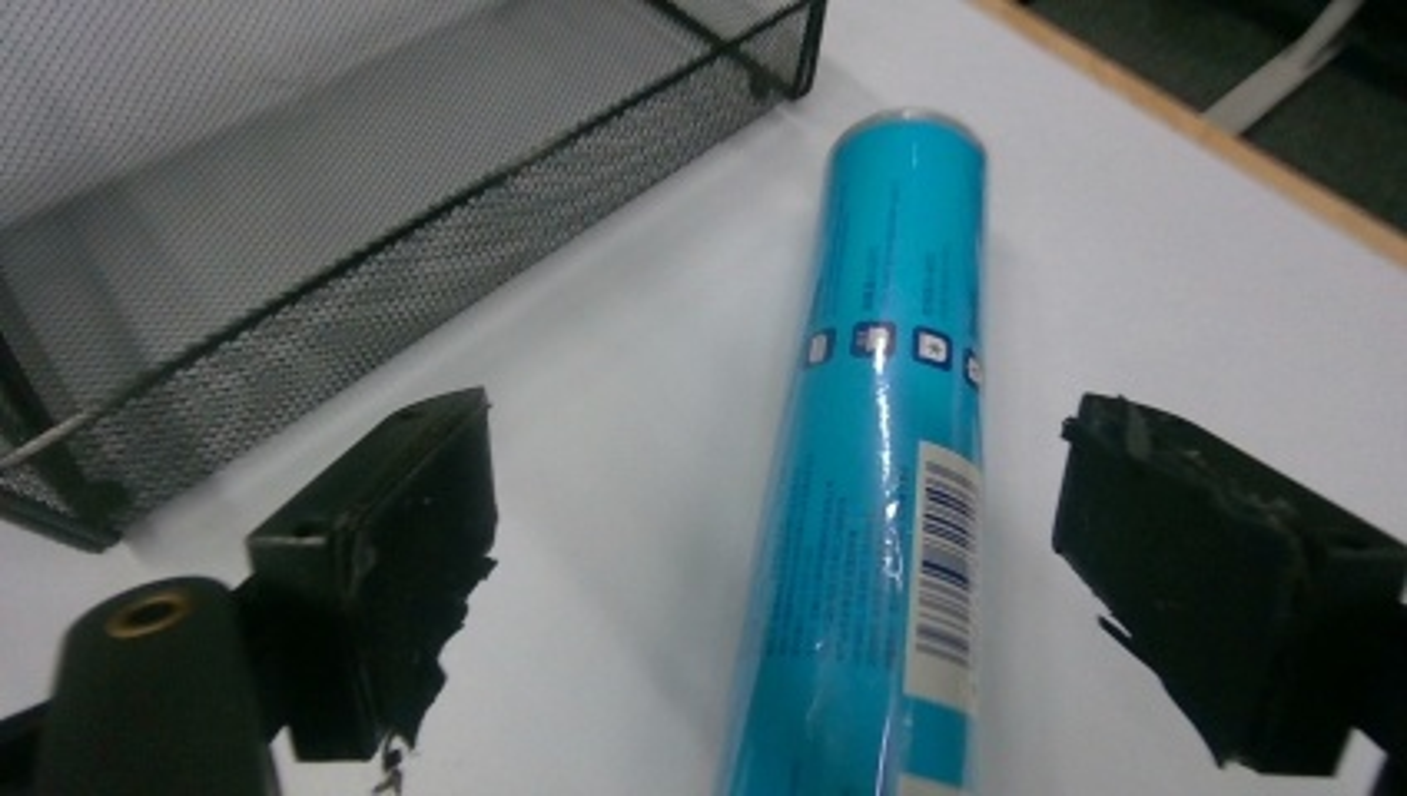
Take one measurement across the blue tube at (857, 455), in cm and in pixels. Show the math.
Physical size: about 5.1 cm
Opposite edges: (780, 453), (979, 460)
Size in pixels = sqrt((979 - 780)^2 + (460 - 453)^2) = 199 px
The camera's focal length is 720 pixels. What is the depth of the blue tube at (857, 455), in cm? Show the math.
Depth = focal length * physical size / size in pixels = 720 * 5.1 / 199 = 18.5 cm
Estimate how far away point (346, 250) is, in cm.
27.2
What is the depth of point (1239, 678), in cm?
6.7
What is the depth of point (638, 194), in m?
0.28
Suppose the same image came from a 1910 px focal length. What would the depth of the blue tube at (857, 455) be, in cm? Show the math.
Depth = focal length * physical size / size in pixels = 1910 * 5.1 / 199 = 48.9 cm
